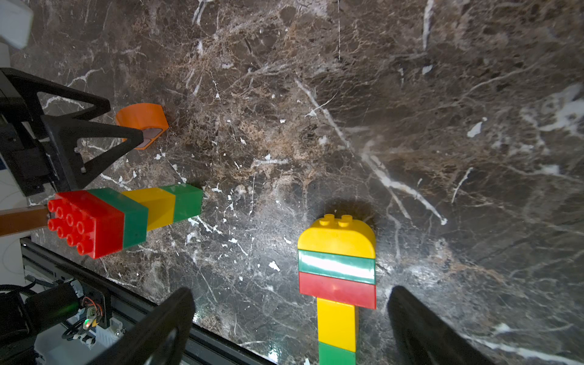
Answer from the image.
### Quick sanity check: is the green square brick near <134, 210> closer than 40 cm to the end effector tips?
Yep

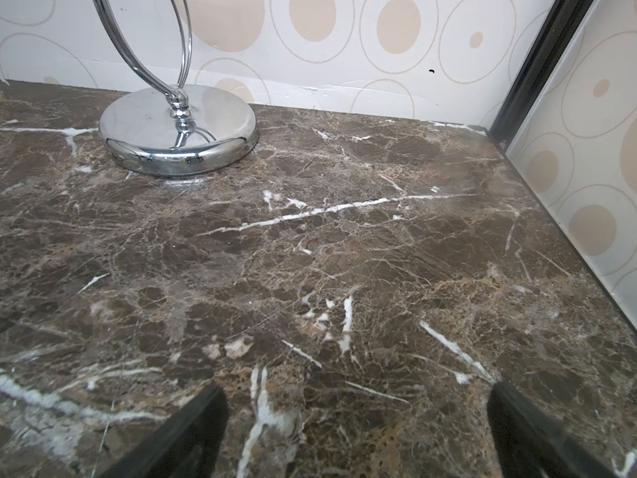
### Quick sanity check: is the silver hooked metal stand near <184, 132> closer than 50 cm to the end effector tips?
Yep

